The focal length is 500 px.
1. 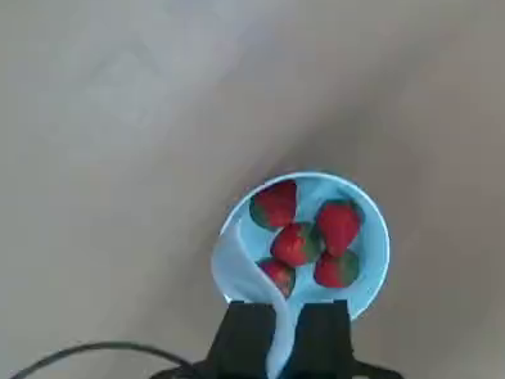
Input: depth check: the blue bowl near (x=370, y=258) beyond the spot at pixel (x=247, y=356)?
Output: Yep
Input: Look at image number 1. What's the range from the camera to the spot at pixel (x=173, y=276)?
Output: 15.2in
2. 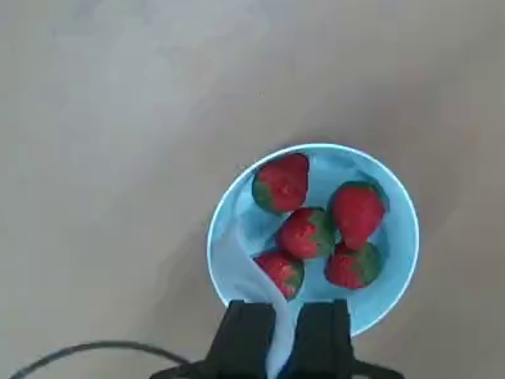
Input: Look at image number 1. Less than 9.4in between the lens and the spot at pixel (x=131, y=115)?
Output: Nope
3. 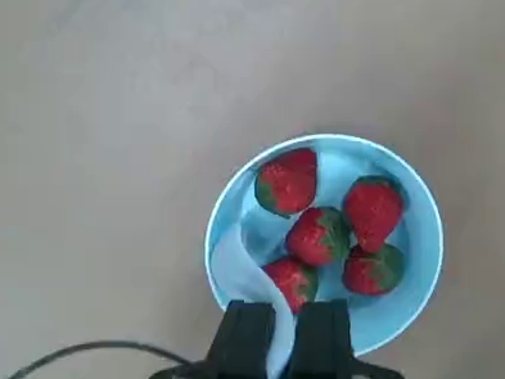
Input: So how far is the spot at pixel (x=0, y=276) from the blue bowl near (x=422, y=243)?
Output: 9.4in
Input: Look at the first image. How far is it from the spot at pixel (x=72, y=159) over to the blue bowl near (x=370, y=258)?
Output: 8.7in
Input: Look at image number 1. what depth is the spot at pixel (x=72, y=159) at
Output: 14.2in
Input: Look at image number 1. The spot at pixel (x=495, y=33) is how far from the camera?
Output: 14.0in
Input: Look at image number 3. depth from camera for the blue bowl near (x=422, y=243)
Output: 10.1in
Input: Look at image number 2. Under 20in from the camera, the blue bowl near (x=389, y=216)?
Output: Yep
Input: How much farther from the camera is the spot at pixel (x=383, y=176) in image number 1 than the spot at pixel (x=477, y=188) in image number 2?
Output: 2.2in
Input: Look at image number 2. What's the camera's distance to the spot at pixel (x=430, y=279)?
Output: 13.1in
